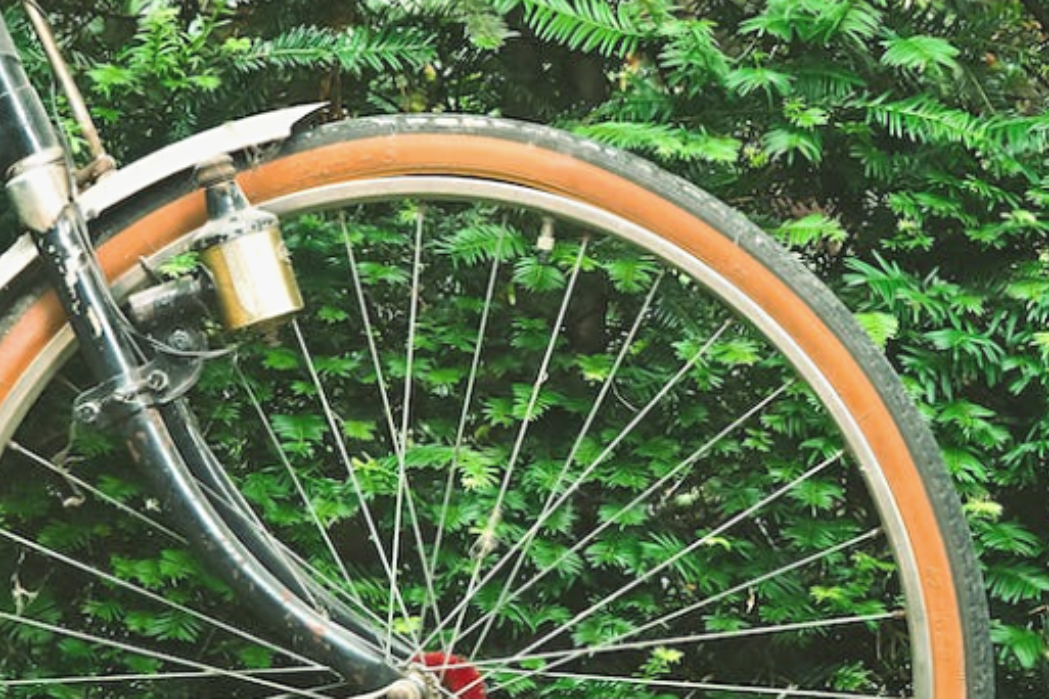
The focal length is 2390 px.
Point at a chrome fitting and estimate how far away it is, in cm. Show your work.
Location: (242, 254)
Opposite edges: (209, 162), (268, 321)
Apparent size = √((268 - 209)² + (321 - 162)²) = 170 px
Physical size ≈ 10.6 cm
Distance from the camera = focal length · physical size / apparent size = 2390 · 10.6 / 170 = 149.0 cm
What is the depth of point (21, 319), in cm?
153.0
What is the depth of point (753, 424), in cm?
186.6
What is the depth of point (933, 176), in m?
1.804
